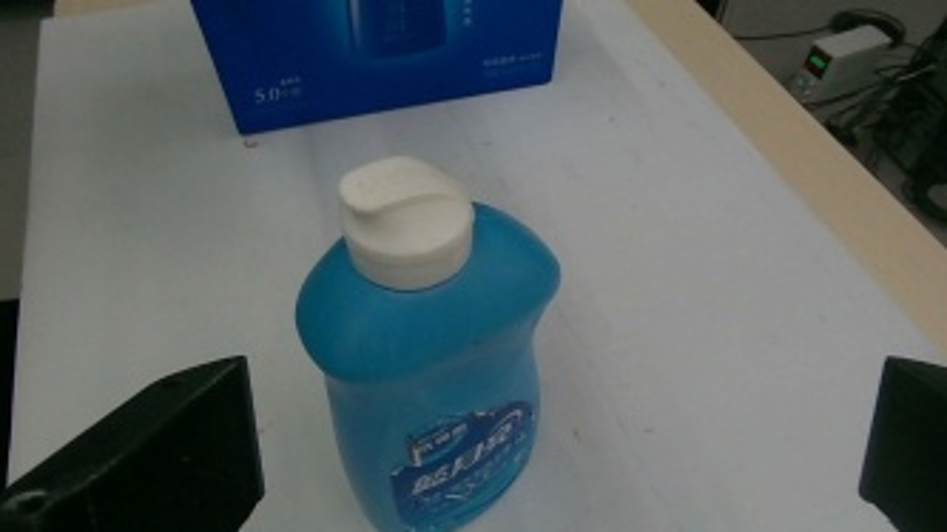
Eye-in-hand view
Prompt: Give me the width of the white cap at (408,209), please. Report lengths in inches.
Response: 1.2 inches

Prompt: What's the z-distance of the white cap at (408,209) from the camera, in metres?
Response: 0.145 metres

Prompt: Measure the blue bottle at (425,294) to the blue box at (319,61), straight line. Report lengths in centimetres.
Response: 33.4 centimetres

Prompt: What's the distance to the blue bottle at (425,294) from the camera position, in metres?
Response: 0.161 metres

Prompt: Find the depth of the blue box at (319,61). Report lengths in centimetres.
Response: 42.2 centimetres

